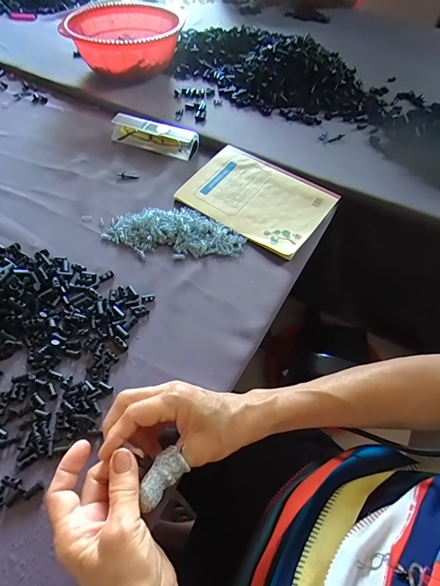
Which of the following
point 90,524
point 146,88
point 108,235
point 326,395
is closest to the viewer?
point 90,524

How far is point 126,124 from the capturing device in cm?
62.3

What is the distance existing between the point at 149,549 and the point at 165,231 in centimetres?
36.2

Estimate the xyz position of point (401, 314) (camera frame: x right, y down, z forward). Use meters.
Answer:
(0.373, 0.045, 0.721)

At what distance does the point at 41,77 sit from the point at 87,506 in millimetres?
887

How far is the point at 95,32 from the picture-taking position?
2.580 feet

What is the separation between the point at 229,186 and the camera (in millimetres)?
547

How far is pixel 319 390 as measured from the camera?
32.0 cm

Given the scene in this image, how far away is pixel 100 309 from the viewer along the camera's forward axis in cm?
41.0

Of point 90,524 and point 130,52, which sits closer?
point 90,524

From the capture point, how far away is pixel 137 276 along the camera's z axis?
448 millimetres

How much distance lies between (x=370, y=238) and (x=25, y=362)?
54.2cm

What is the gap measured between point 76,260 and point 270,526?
0.383 m

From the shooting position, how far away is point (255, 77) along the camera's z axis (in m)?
0.711

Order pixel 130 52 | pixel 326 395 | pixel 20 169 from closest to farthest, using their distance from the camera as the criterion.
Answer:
pixel 326 395, pixel 20 169, pixel 130 52

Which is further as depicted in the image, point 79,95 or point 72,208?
point 79,95

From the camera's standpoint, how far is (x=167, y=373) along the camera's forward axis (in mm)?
374

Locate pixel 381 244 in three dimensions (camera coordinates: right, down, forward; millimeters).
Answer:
(276, -83, 599)

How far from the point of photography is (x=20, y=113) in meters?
0.700

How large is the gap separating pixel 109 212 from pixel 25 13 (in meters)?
0.939

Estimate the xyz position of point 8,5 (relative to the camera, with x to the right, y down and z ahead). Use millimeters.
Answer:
(-623, -847, 1034)

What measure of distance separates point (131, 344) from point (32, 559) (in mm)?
198

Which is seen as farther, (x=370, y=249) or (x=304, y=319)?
(x=304, y=319)
